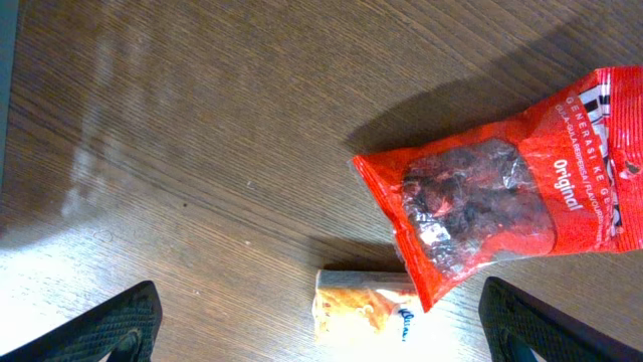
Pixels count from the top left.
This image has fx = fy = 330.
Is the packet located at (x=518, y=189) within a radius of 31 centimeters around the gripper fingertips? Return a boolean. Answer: true
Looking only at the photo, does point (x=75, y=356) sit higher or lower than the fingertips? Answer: lower
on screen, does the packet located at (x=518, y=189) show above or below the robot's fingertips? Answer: above
